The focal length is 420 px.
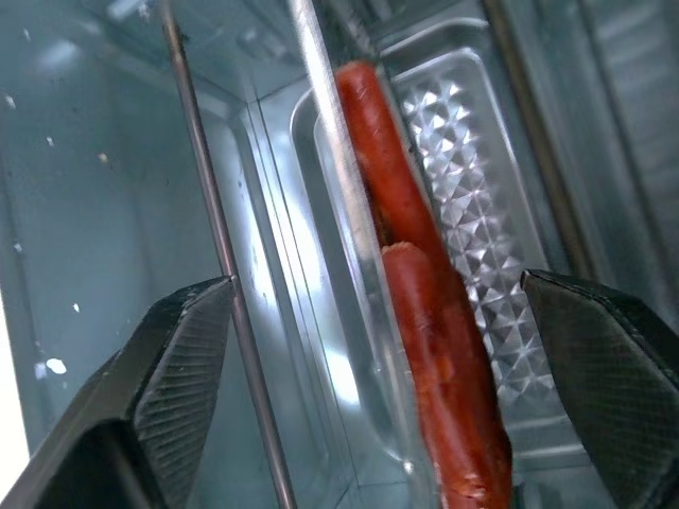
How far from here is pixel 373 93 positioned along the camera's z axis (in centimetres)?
11.0

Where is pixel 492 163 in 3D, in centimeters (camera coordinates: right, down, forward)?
(9.7, -5.5, 25.6)

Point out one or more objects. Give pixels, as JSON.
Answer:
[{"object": "rack wire", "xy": [223, 256]}, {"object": "sausage tray", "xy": [477, 276]}]

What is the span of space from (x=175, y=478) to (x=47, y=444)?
0.019 metres

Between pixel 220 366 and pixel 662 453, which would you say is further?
pixel 220 366

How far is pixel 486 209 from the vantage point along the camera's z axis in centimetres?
25.9

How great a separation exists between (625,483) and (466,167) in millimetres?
218

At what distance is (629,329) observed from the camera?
2.62 inches

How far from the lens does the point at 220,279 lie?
94 millimetres

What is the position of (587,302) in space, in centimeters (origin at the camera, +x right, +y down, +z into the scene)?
(4.6, 0.9, 7.6)

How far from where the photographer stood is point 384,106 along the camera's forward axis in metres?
0.113

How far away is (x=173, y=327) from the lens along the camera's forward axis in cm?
7.0

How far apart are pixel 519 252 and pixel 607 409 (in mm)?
192

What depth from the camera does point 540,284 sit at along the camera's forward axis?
0.094 metres

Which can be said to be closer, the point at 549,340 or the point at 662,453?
the point at 662,453

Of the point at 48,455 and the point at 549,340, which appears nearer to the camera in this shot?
the point at 48,455

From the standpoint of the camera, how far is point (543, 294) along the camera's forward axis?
9.2 centimetres

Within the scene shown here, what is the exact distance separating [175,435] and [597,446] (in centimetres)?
7.3
